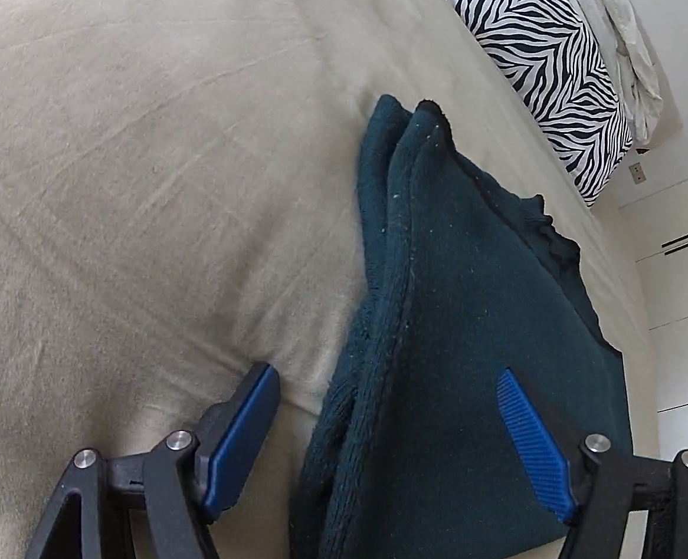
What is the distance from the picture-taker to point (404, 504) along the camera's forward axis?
0.122m

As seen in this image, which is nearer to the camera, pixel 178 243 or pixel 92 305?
pixel 92 305

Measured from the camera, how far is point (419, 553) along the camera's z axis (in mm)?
116

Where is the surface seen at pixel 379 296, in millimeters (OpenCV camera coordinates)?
(14, 7, 140)

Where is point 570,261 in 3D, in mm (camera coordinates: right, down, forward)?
(261, -20, 358)

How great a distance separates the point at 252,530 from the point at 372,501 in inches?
1.78

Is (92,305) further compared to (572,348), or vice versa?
(572,348)

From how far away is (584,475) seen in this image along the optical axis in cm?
5.7

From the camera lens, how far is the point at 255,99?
0.134 meters

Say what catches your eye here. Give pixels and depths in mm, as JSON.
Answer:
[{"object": "zebra pillow", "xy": [553, 59], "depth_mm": 532}, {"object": "folded teal garment", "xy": [464, 371], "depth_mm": 161}, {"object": "bed", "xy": [122, 130], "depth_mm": 94}]

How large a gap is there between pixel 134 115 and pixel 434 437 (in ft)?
0.558

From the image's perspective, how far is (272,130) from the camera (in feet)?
0.445

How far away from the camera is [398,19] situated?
0.275 metres

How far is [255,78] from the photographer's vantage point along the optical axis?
5.37 inches

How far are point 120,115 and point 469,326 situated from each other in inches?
6.93

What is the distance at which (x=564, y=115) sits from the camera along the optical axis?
59.7 centimetres

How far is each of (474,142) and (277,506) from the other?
1.003 feet

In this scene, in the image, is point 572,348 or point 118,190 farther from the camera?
point 572,348
